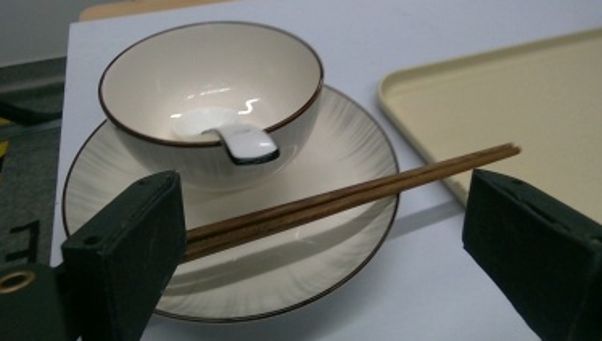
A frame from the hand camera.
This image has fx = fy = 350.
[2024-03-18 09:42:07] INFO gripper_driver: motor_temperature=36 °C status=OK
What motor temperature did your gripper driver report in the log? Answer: The gripper driver reported a motor temperature of 36 °C.
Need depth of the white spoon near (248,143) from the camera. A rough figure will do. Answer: Close to 12 cm.
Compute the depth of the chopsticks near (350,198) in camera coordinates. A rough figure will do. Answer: It's 17 cm away.
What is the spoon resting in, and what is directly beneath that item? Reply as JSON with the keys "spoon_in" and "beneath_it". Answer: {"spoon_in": "bowl", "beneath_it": "plate"}
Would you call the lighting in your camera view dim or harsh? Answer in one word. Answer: Dim
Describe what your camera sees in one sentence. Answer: A white table holds a dark-rimmed plate with a bowl and spoon on it and brown chopsticks lying across it, next to a cream tray, with the dark gripper fingers in the foreground.
